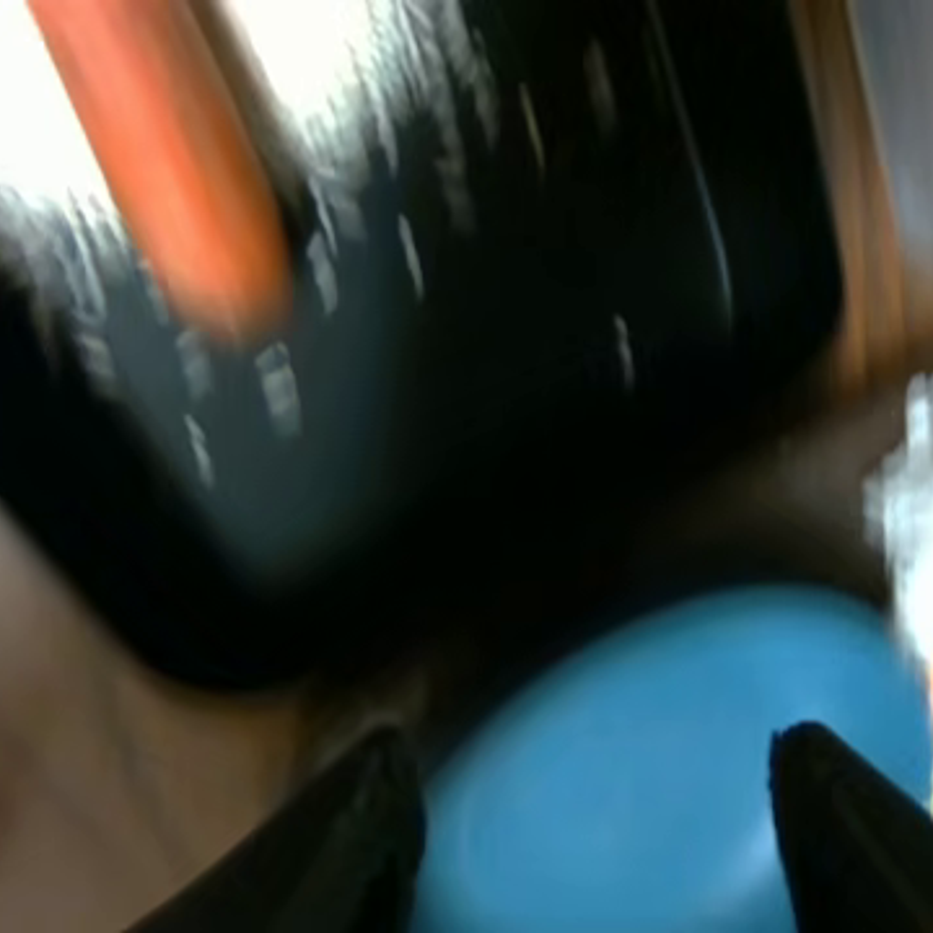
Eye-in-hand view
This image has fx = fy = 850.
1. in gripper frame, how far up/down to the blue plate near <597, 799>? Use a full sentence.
For the arm to point straight at the blue plate near <597, 799>, its up/down shift in the end effector's frame is 16.4 centimeters down.
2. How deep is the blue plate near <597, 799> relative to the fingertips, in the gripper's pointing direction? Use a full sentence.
The approach-axis offset between the TCP and the blue plate near <597, 799> is 14.5 centimeters.
